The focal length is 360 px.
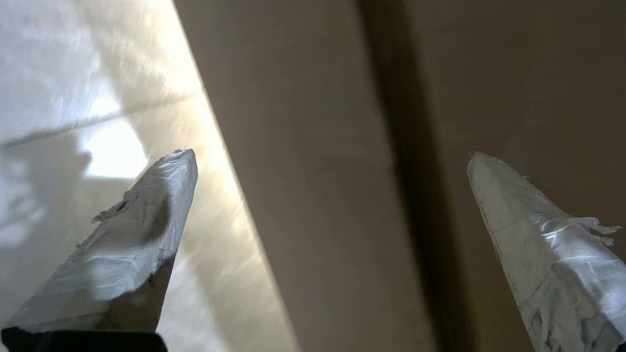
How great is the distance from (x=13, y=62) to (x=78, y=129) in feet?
0.360

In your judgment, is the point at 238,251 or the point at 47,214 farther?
the point at 238,251

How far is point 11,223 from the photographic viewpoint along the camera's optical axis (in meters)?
0.462

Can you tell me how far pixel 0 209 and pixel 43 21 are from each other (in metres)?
0.257

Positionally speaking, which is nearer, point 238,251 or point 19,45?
point 19,45

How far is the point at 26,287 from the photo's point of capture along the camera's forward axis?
47.2 cm

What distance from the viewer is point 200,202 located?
593 mm

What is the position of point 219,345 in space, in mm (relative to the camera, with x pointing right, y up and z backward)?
(-165, -296, -615)

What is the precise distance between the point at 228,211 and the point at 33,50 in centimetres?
35.5

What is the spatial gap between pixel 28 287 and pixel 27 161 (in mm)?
172

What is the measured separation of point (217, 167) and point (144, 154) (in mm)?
115

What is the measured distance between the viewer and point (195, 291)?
59.0 cm

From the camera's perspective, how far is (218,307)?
24.06 inches

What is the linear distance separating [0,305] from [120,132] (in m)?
0.277

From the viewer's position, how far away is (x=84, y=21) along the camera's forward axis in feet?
1.633

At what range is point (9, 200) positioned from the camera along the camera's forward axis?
1.508 ft

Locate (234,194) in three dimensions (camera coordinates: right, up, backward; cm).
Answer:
(-13.8, -3.2, -61.9)

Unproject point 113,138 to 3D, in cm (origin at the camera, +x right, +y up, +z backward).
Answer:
(-29.6, 5.5, -52.2)

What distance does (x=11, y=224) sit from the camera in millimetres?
462

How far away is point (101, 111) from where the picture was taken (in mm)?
512
